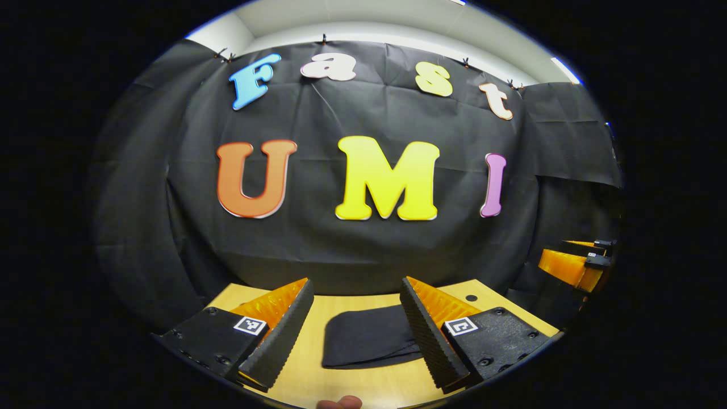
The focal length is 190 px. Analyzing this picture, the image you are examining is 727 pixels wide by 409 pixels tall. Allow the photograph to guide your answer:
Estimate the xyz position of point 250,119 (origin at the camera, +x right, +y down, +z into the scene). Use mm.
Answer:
(-377, -339, 450)

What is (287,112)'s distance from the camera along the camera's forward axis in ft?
1.52

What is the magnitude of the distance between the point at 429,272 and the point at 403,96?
707 millimetres

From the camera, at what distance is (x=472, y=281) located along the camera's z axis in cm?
65.3

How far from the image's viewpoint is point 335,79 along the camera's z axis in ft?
1.53

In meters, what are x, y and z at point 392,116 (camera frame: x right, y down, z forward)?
(0.091, -0.331, 0.502)

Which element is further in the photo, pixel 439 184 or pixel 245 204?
pixel 439 184

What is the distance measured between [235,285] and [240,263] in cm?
14.5

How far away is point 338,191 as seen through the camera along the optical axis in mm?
506

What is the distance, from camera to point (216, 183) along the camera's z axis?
0.45 metres

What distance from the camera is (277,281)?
0.50 meters

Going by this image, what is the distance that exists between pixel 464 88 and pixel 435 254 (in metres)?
0.83

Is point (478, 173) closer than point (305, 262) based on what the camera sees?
No

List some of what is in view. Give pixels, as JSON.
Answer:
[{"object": "tabletop", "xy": [363, 386]}]

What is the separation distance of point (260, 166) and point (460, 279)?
87.6cm

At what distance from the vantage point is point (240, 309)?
6.2 cm

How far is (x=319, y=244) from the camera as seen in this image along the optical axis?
0.50 metres
